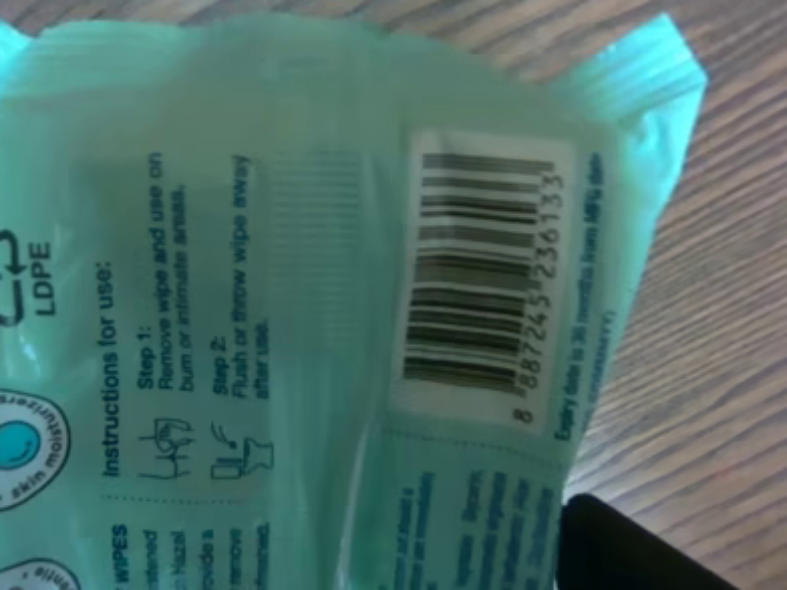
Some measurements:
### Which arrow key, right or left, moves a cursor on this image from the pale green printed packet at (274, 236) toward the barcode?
right

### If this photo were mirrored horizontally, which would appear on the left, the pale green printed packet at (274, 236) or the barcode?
the barcode

